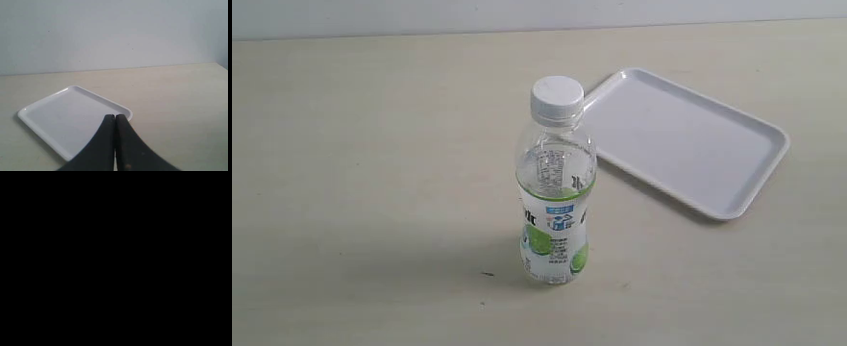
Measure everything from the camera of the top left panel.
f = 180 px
Prompt: How far is it from the fingertips to the tray near column 64, row 114? In centimeters, please.
Response: 37.6

